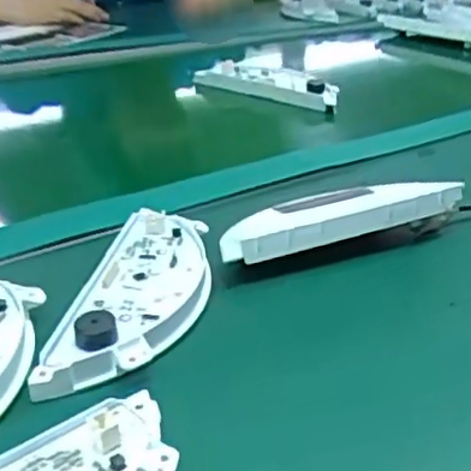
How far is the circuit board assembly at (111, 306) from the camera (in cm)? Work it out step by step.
Endpoints: (166, 212), (40, 401)
True size ≈ 13.1 cm
Size in pixels = √((166 − 40)² + (401 − 212)²) = 227 px
Focal length ≈ 710 px
Distance from the camera = focal length × true size / size in pixels = 710 × 13.1 / 227 = 41.0 cm
